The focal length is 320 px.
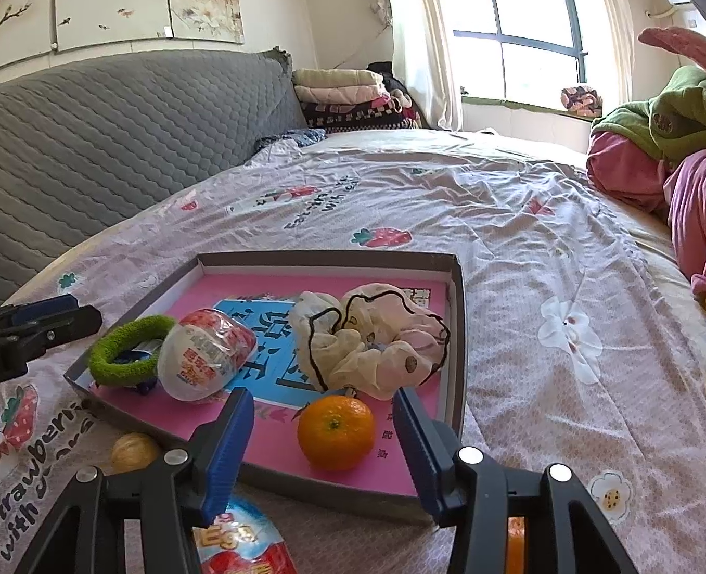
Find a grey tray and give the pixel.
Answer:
(457, 312)

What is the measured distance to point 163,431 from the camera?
0.465ft

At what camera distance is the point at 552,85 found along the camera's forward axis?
7.372 feet

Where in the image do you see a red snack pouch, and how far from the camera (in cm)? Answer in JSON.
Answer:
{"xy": [246, 567], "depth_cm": 7.5}

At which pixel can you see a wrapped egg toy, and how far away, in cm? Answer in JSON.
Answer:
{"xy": [207, 356], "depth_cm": 18.4}

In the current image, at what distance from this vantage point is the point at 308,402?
0.196 m

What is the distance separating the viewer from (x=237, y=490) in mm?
141

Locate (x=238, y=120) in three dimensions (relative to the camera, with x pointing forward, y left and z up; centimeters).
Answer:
(117.4, 47.2, 72.2)

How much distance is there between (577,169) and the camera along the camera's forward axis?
0.645 meters

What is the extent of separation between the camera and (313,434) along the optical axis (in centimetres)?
14.2

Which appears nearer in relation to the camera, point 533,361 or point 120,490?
point 120,490

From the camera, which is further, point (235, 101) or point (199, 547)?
point (235, 101)

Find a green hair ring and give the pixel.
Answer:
[127,344]

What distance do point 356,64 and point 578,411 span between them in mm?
2855

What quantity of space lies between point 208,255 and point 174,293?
0.218ft

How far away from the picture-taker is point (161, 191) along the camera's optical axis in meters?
0.849

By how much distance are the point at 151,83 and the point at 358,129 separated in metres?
1.232

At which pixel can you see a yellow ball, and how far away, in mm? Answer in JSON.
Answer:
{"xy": [135, 451], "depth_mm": 139}

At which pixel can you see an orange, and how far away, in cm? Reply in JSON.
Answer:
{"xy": [335, 433], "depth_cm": 13.9}

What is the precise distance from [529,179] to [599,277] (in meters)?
0.381

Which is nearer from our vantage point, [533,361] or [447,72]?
[533,361]

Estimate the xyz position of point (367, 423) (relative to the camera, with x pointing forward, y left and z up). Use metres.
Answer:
(0.144, -0.008, -0.065)

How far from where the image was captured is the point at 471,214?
17.91 inches
